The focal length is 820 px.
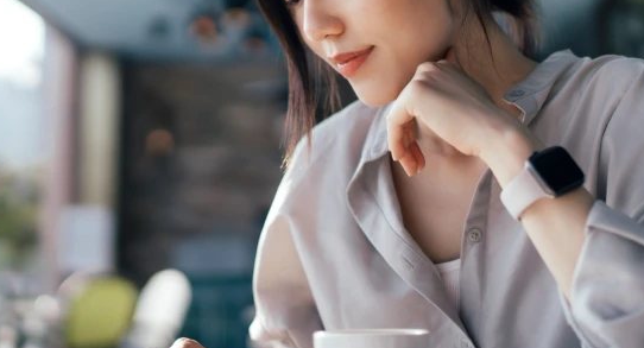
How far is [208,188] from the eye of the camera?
21.8 ft

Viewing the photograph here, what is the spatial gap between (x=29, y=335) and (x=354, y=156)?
249 centimetres

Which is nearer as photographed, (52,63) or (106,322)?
(106,322)

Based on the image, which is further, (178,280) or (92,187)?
(92,187)

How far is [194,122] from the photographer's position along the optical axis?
262 inches

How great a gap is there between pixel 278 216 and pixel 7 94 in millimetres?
5608

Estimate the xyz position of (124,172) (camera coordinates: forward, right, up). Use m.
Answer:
(6.55, -1.59, 0.01)

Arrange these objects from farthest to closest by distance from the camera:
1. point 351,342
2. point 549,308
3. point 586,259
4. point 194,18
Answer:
point 194,18
point 549,308
point 586,259
point 351,342

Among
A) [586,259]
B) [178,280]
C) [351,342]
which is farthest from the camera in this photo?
[178,280]

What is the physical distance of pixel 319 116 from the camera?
1.06m

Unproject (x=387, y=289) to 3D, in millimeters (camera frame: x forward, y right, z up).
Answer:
(791, 63, -110)

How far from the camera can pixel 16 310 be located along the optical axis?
3.39 metres

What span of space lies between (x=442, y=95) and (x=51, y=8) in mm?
5516

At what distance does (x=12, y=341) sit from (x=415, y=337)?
2.90m

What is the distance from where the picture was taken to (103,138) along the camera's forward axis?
6471 millimetres

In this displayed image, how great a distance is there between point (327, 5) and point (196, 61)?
20.0ft

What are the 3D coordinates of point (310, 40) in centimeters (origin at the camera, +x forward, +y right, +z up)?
(75, -1, 12)

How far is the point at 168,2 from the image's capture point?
5702 mm

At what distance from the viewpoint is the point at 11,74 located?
19.4 ft

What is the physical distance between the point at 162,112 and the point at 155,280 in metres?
2.80

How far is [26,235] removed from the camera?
19.7 ft

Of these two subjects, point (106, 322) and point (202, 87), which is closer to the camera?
point (106, 322)

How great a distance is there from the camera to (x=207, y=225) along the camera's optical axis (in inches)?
261
